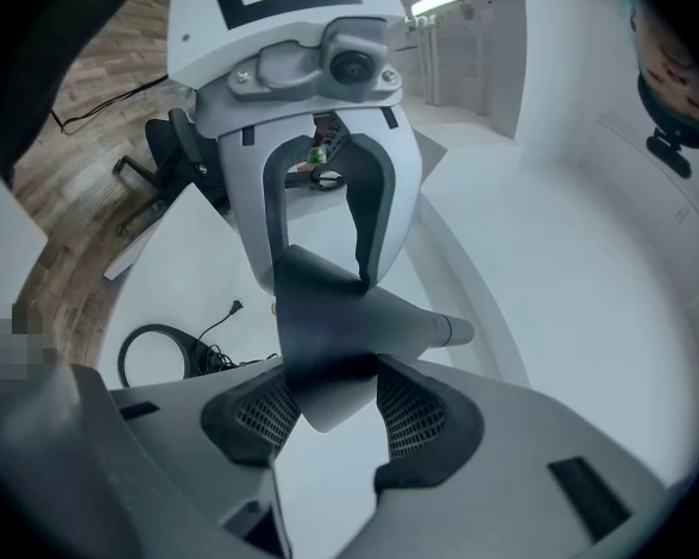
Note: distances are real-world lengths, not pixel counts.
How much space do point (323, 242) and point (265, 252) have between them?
856 mm

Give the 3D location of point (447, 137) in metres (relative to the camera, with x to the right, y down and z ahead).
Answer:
(0.507, -0.715, 0.698)

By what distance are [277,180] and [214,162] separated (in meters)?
1.11

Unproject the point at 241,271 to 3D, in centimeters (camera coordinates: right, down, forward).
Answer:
(-32.3, -2.0, 49.2)

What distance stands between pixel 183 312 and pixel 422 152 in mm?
1108

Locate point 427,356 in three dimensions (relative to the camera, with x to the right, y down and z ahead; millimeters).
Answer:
(272, 271, 585)

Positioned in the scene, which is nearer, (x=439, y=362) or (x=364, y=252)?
(x=364, y=252)

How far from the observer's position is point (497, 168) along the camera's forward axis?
0.70 m

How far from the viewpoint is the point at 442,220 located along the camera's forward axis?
0.67 metres

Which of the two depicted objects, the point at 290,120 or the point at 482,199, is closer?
the point at 290,120

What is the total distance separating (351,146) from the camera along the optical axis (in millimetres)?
100

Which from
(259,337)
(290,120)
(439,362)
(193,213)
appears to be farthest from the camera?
(439,362)

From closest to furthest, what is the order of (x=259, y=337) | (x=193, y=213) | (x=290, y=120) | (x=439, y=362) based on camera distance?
(x=290, y=120) → (x=193, y=213) → (x=259, y=337) → (x=439, y=362)

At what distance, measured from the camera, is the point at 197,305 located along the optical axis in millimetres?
314

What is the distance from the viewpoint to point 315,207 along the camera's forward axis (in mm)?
814

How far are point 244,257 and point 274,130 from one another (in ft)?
1.72

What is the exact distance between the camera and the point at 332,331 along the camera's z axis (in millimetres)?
90

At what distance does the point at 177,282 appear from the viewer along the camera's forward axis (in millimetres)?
274

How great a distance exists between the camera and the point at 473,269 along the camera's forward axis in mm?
558

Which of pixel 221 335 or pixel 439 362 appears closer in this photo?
pixel 221 335

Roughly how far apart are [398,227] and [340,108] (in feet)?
0.28

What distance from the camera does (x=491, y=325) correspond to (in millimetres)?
514
